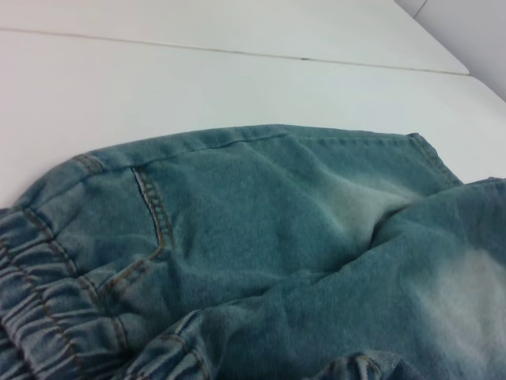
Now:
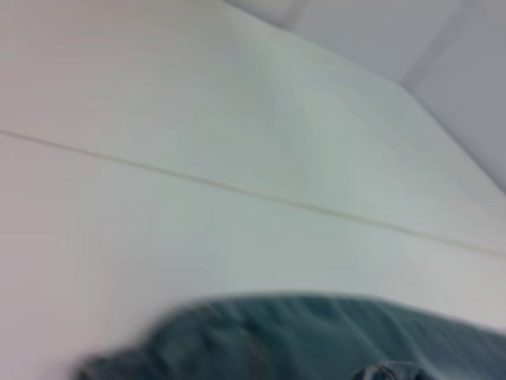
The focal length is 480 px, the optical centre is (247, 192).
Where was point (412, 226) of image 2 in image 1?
[307, 49]
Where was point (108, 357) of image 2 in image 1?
out of view
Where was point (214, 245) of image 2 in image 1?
[89, 98]
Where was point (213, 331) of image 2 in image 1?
[98, 178]
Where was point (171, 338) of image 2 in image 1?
[50, 191]
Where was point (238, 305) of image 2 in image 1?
[126, 151]
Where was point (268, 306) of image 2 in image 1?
[158, 147]
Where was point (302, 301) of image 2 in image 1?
[195, 136]
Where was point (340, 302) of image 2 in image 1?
[236, 132]
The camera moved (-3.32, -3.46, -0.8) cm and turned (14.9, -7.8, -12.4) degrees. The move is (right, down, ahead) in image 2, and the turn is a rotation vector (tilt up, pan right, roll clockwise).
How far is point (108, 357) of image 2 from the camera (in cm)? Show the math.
In image 1: out of view, so can't triangulate
Estimated depth ≈ 25.2 cm
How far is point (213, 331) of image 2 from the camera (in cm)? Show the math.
In image 1: (98, 178)
Lens distortion: small
With the camera's turn undone = (98, 178) rotated by (-14.9, 7.8, 12.4) degrees = (158, 278)
Disparity in x = 158 − 213 = -55 px
Pixels from centre = 158 − 247 = -89 px
Depth = (focal length × move right − pixels from centre × move ahead) / disparity = (480 × (-3.32) − (-89) × (-0.8)) / (-55) = (-1593.6 − 71.2) / (-55) = -1664.8 / (-55) = 30.3 cm
